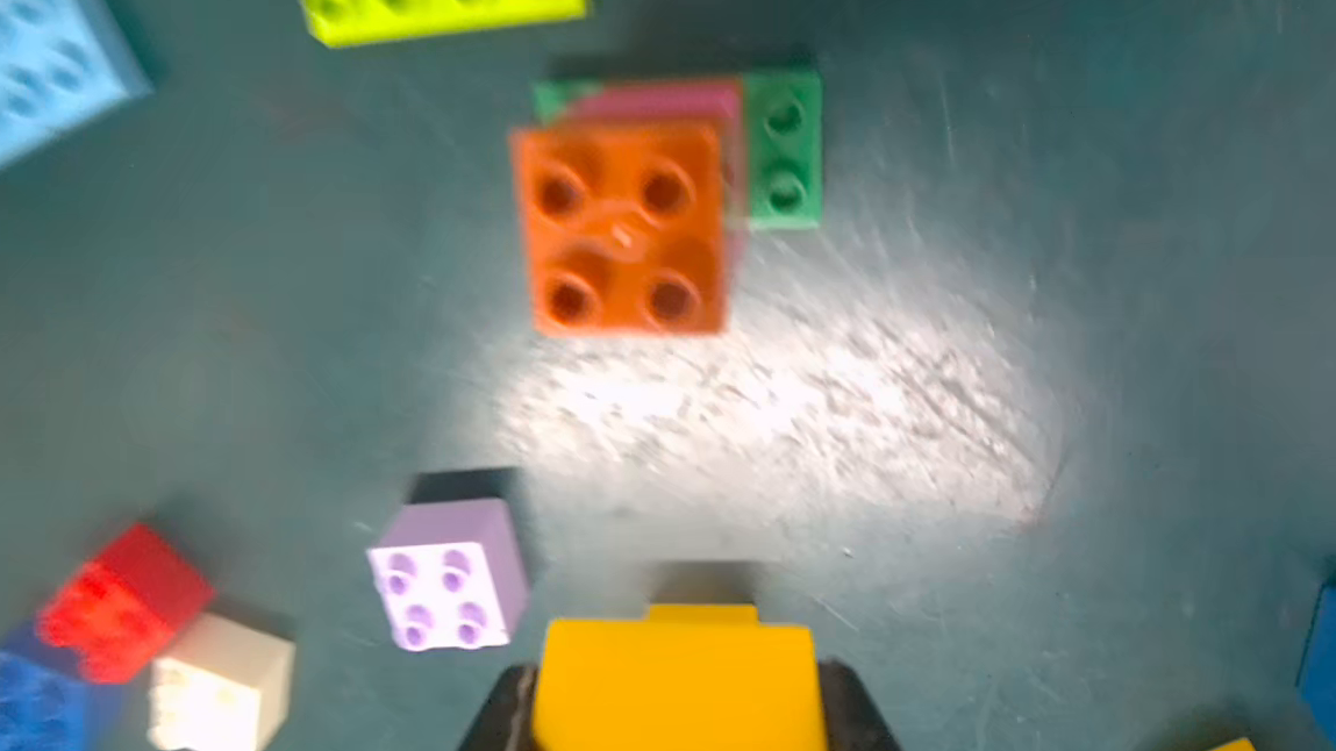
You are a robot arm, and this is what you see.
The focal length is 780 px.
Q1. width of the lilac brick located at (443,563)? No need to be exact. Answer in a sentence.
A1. My estimate is 0.04 m.

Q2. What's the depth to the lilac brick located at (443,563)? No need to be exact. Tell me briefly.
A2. Roughly 0.21 m.

